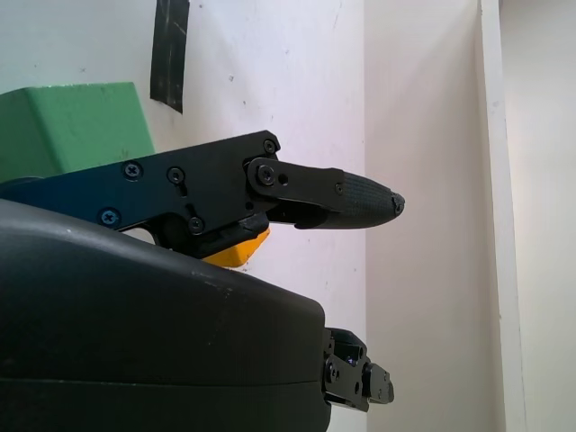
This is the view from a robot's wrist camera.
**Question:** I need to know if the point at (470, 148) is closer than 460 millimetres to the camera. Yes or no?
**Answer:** No

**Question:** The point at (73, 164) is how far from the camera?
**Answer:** Its depth is about 124 millimetres.

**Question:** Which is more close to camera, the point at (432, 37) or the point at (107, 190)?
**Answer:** The nearer one is the point at (107, 190).

